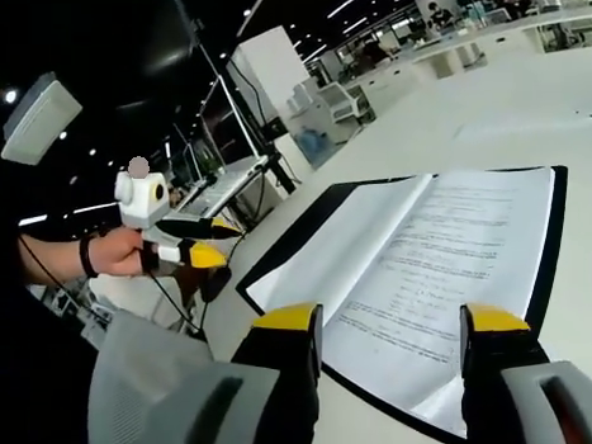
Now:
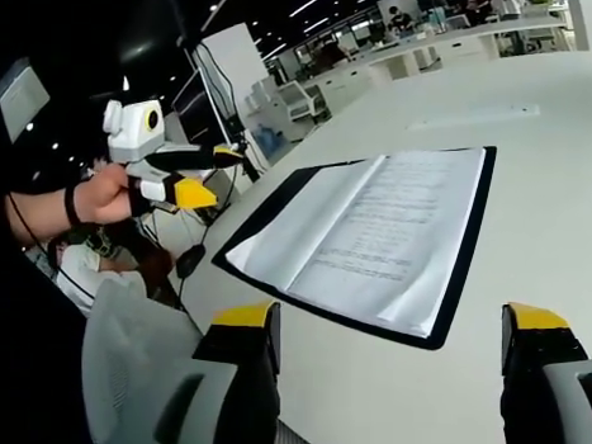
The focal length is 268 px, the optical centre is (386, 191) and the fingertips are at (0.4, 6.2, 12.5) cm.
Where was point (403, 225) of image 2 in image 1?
[454, 280]
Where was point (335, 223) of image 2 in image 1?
[372, 262]
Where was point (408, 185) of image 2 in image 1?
[461, 220]
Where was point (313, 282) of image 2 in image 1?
[341, 346]
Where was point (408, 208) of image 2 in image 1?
[461, 255]
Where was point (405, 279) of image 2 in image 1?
[451, 361]
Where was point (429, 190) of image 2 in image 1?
[487, 229]
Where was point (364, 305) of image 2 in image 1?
[399, 390]
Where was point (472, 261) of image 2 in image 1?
[544, 321]
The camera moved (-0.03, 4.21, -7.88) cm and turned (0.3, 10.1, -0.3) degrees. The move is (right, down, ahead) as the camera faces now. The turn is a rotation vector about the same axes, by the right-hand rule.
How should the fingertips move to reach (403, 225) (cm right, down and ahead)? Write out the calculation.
Match in image 1: (454, 280)
Lens distortion: too large to triangulate
Depth ≈ 31.7 cm
Right of the camera ≈ 2.1 cm
Down from the camera ≈ 3.9 cm
Offset = (right, down, depth) - fingertips = (2.1, 3.9, 31.7) - (0.4, 6.2, 12.5) = (1.7, -2.3, 19.2) cm
Between the fingers? no
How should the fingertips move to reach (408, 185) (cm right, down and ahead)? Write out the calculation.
Match in image 1: (461, 220)
Lens distortion: small
Without the rotation = (461, 220) rotated by (-0.3, -10.1, 0.3) degrees = (412, 221)
Disparity in y = 221 - 185 = 36 px
Pixels from centre = 221 - 191 = 30 px
Depth = (focal length · move down - pixels from centre · move ahead) / disparity = (268 · 4.21 - 30 · (-7.88)) / 36 = (1128.28 - (-236.4)) / 36 = 1364.68 / 36 = 37.9 cm
Right of the camera = (x - centre x) · depth / focal length = (408 - 386) · 37.9 / 268 = 3.1 cm
Down from the camera = (y - centre y) · depth / focal length = (185 - 191) · 37.9 / 268 = -0.8 cm
Offset = (right, down, depth) - fingertips = (3.1, -0.8, 37.9) - (0.4, 6.2, 12.5) = (2.7, -7.0, 25.4) cm
Between the fingers? no
